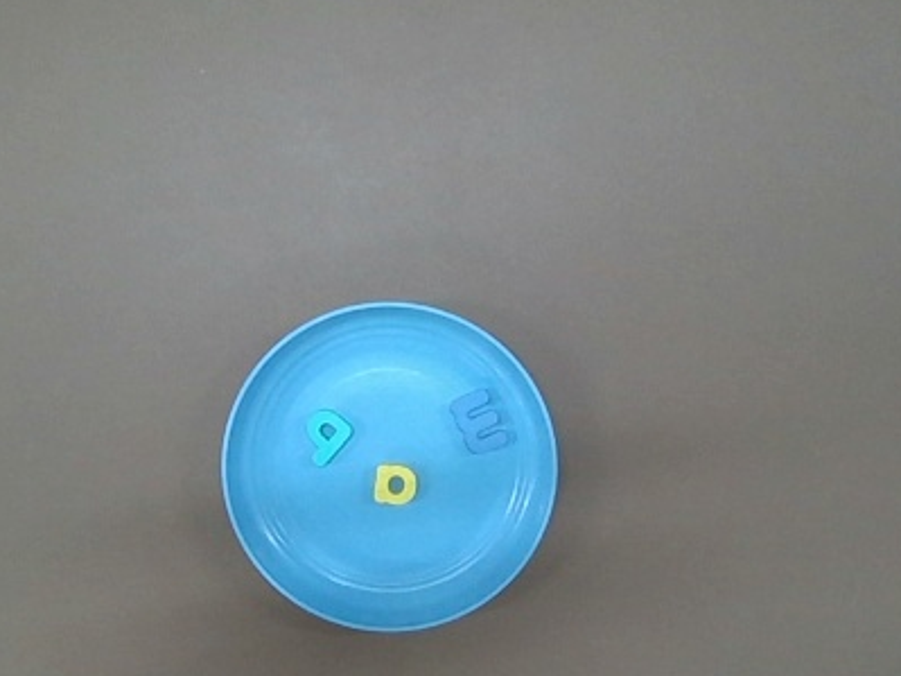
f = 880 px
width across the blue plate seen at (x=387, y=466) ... 19.7 cm
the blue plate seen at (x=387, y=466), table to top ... 2.3 cm
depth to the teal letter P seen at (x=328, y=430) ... 52.7 cm
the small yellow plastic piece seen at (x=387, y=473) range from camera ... 53.0 cm
